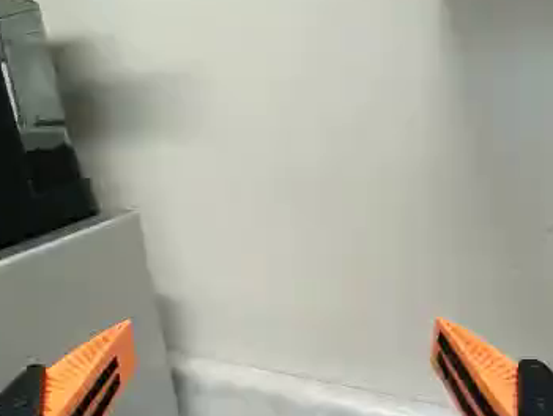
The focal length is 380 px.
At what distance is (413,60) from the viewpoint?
328 mm

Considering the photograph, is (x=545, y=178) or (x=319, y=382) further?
(x=319, y=382)

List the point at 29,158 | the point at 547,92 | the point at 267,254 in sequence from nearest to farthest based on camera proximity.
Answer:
1. the point at 547,92
2. the point at 29,158
3. the point at 267,254

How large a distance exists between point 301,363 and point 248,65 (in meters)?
0.340

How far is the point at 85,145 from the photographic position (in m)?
0.489

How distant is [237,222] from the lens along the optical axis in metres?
0.433

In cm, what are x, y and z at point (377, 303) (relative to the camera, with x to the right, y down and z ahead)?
(10.7, 10.2, 39.1)

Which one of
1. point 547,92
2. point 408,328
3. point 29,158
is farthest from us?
point 408,328

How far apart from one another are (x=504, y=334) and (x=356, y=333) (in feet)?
0.473

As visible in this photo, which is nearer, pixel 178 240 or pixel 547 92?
pixel 547 92

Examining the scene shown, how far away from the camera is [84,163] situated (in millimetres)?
498

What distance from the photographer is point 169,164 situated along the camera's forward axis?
449 mm

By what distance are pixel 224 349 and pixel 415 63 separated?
0.394 meters

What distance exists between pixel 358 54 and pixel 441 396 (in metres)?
0.356

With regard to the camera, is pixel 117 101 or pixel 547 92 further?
pixel 117 101

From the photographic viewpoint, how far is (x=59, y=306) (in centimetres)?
30.7

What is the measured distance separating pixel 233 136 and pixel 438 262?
24.3 cm

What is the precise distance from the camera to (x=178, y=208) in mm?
460

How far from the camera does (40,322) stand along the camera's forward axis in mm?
292

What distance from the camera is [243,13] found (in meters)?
0.374

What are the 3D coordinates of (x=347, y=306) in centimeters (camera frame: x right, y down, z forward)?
(7.8, 10.9, 40.5)

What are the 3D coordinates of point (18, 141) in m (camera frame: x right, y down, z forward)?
(-0.209, -0.053, 0.312)

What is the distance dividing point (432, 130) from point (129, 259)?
0.311 meters
